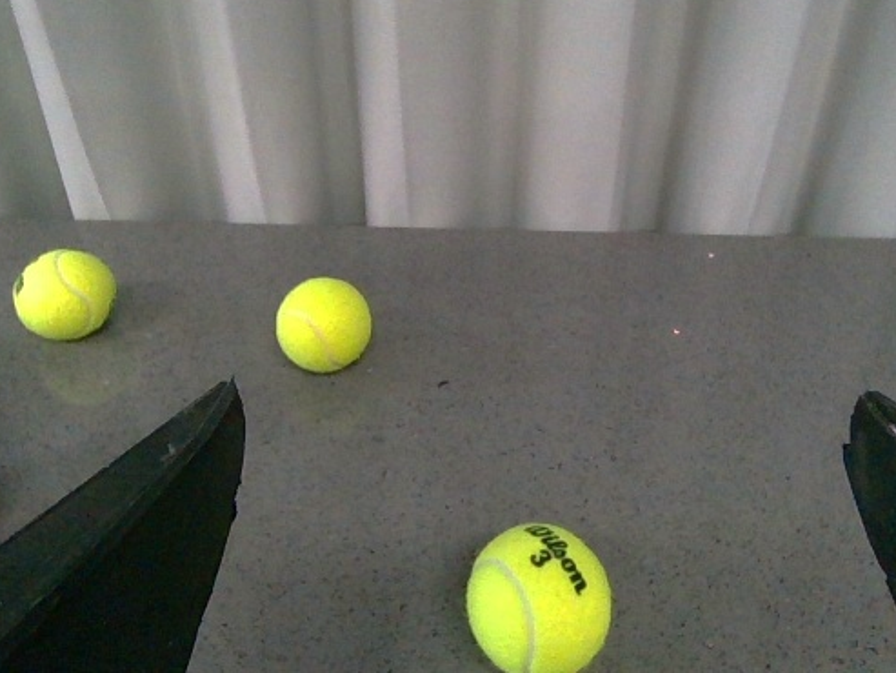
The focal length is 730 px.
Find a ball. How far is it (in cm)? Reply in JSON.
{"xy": [537, 590], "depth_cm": 30.8}
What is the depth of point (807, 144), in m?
0.684
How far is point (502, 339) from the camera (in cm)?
56.2
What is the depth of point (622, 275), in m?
0.645
